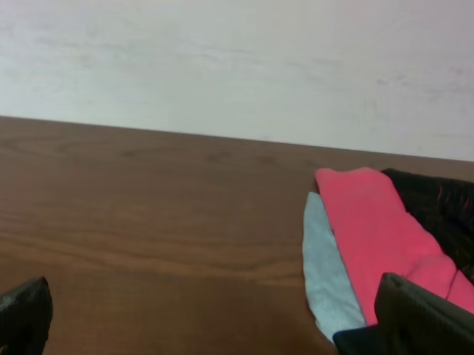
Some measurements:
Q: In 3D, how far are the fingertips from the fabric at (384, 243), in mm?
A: The separation between the fingertips and the fabric at (384, 243) measures 333 mm.
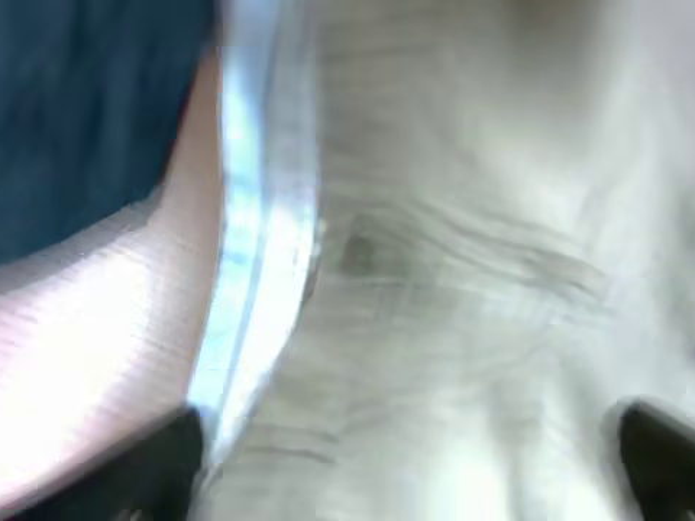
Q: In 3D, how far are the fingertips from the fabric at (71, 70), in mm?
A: The separation between the fingertips and the fabric at (71, 70) measures 154 mm.
